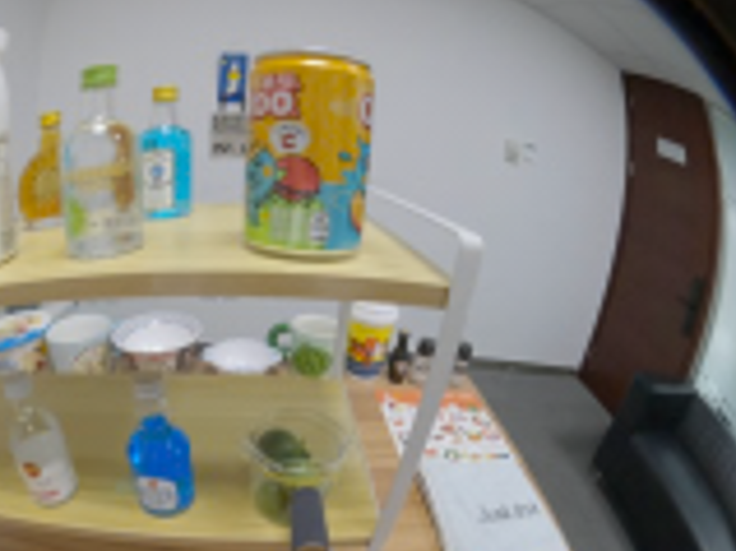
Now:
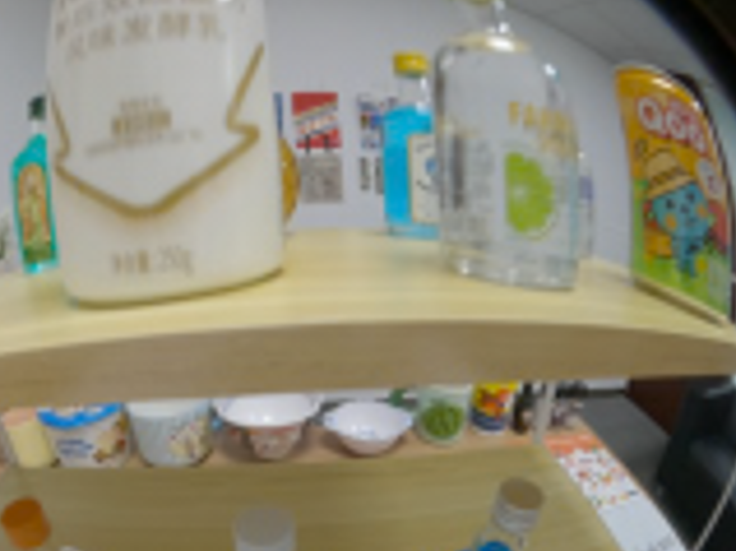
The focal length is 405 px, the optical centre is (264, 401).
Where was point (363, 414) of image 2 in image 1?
[239, 350]
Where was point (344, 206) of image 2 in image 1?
hidden
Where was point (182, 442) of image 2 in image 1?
[84, 363]
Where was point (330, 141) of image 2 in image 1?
hidden
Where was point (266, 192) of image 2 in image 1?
out of view
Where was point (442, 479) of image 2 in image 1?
[226, 392]
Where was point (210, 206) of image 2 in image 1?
out of view
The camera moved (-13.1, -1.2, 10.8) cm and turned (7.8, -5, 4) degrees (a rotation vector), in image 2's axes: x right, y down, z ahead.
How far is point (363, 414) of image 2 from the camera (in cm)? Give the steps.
In image 1: (239, 350)
Lens distortion: small
Corrected for the turn = (239, 350) rotated by (-7.8, 5, -4) degrees = (273, 406)
Shift in x = 273 − 363 = -90 px
Pixels from centre = 273 − 264 = 9 px
Depth = (focal length × move right − pixels from centre × move ahead) ÷ shift = (405 × (-13.1) − 9 × 10.8) ÷ (-90) = (-5305.5 − 97.2) ÷ (-90) = -5402.7 ÷ (-90) = 60.0 cm
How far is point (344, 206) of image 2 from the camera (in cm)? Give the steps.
In image 1: hidden, so can't triangulate
Estimated depth ≈ 166.3 cm
